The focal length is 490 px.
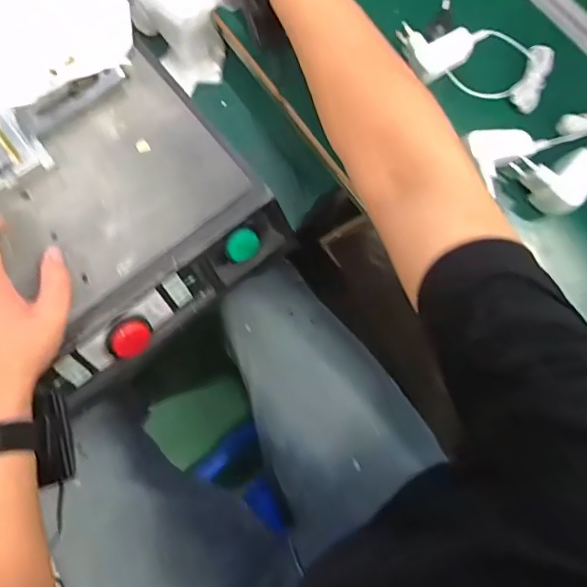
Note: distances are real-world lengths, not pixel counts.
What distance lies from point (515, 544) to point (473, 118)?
410mm

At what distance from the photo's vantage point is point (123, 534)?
569mm

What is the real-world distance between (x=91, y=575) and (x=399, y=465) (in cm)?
34.6

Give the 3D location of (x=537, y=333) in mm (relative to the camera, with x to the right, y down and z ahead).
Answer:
(124, 17, 280)

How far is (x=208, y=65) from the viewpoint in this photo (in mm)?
543

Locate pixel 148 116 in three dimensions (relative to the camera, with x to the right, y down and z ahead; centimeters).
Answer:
(-14.5, -17.8, 45.6)

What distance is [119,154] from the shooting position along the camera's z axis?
44.7 cm

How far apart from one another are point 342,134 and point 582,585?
0.968 ft

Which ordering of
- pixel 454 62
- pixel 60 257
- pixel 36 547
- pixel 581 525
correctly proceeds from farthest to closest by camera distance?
1. pixel 454 62
2. pixel 60 257
3. pixel 36 547
4. pixel 581 525

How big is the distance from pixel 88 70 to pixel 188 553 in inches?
20.82

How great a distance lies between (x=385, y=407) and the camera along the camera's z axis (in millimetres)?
598

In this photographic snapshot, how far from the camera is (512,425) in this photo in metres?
0.264

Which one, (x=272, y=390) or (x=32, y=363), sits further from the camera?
(x=272, y=390)

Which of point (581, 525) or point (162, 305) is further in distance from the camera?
point (162, 305)

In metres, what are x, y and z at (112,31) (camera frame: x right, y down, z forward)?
(-0.186, -0.269, 0.448)

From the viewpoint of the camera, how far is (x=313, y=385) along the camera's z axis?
0.616 m

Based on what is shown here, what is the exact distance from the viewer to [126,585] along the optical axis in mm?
560

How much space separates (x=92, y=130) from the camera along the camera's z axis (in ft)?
1.451

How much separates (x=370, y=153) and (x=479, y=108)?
0.691 ft

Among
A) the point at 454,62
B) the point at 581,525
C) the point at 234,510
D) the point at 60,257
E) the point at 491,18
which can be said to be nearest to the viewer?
the point at 581,525

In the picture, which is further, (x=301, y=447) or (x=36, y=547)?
(x=301, y=447)

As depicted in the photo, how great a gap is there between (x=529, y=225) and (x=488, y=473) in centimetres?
30.1

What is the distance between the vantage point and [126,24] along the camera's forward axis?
45.0 cm
